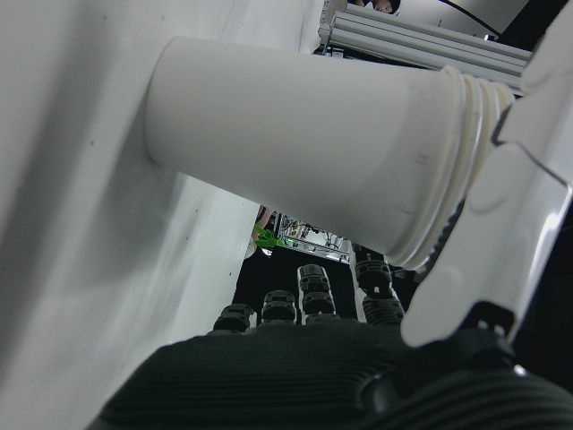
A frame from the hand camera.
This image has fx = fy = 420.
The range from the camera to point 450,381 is 8 cm.
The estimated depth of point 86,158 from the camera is 13 cm.
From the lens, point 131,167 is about 16 cm away.
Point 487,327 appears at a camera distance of 8 cm.
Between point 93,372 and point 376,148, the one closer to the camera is point 376,148.
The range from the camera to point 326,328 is 10 cm.
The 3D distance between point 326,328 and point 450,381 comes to 3 cm.
